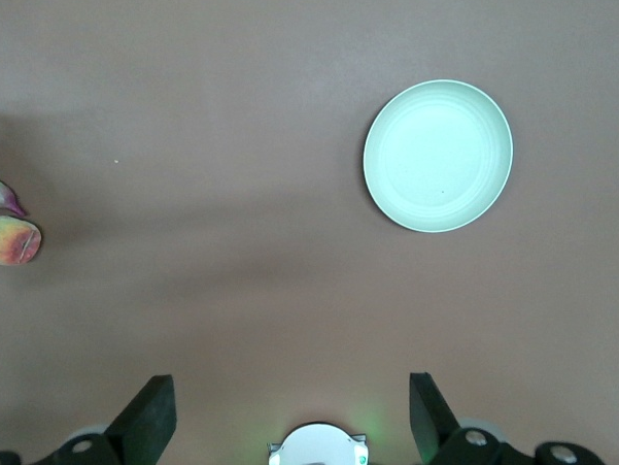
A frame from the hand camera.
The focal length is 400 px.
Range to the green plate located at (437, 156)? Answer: 60.6 cm
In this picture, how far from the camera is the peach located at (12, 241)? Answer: 59.1 cm
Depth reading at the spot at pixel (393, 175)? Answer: 61.4 cm
